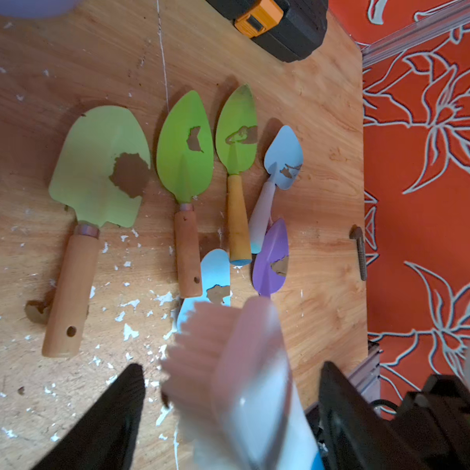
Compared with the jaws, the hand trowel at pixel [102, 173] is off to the left.
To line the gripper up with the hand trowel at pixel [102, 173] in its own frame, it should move 4 in left and 1 in up.
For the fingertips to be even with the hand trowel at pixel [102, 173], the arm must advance 6 in.
